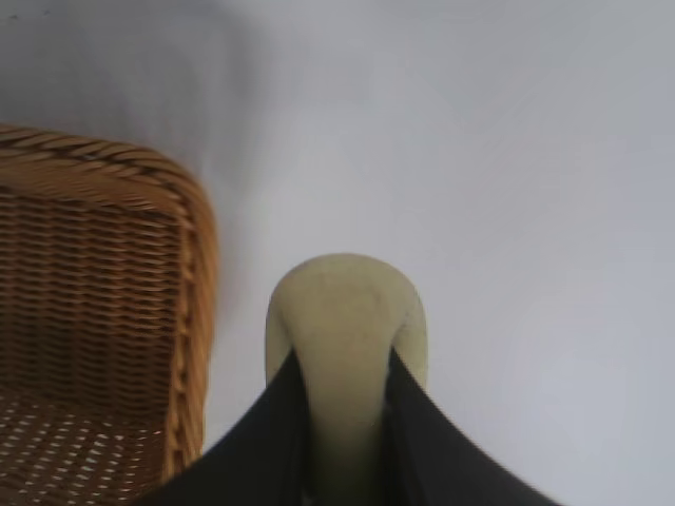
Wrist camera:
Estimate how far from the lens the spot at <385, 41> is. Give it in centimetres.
approx. 28.7 centimetres
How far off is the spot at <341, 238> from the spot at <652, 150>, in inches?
approx. 6.5 inches
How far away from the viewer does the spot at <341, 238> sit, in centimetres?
approx. 29.7 centimetres
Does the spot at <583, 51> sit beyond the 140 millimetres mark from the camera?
yep
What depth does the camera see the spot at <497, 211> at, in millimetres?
approx. 288 millimetres
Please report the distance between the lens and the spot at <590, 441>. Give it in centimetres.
approx. 29.3 centimetres
